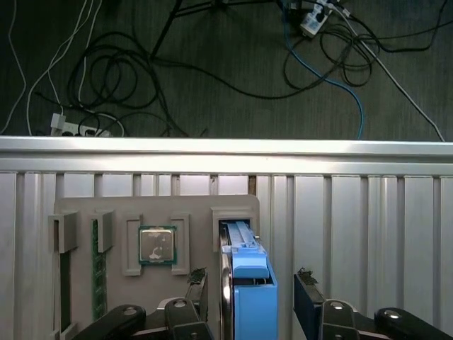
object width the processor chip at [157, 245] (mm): 34
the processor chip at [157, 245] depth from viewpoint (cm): 26.7
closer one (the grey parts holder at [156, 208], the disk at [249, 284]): disk
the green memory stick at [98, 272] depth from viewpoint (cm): 26.0
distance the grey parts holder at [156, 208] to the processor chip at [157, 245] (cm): 3.6
